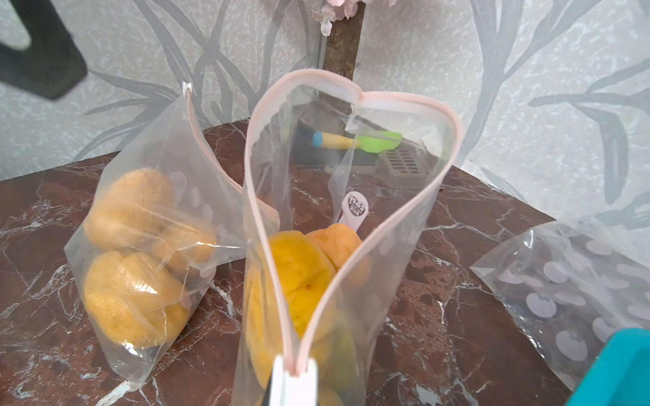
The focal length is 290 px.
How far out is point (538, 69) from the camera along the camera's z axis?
485 millimetres

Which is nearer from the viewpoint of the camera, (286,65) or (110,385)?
(110,385)

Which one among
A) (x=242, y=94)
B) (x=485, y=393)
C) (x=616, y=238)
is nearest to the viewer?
(x=485, y=393)

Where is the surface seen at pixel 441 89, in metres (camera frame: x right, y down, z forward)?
(0.214, -0.200, 0.594)

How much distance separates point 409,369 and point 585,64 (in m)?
0.45

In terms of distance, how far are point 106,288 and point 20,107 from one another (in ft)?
1.40

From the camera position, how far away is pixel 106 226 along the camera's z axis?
0.748 ft

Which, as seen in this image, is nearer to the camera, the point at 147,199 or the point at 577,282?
the point at 147,199

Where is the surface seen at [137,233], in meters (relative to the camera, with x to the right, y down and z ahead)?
(-0.162, 0.024, 0.234)

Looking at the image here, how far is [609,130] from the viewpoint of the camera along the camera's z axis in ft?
1.49

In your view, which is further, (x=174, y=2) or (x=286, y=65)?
(x=286, y=65)

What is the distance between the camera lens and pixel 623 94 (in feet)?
1.42

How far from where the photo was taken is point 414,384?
10.78 inches

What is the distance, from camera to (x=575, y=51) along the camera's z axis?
0.45m

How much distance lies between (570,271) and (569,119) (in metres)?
0.22

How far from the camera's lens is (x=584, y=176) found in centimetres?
48.4

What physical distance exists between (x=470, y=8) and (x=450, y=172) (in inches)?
9.83

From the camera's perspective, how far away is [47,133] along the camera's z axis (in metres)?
0.46

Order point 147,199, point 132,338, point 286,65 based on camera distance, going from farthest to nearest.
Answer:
point 286,65, point 147,199, point 132,338

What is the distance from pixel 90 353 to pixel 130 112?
0.44m

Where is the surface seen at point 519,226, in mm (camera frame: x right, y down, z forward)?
(279, 33, 473)

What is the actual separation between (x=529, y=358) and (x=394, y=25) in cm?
56.6

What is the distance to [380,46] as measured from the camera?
0.66 meters
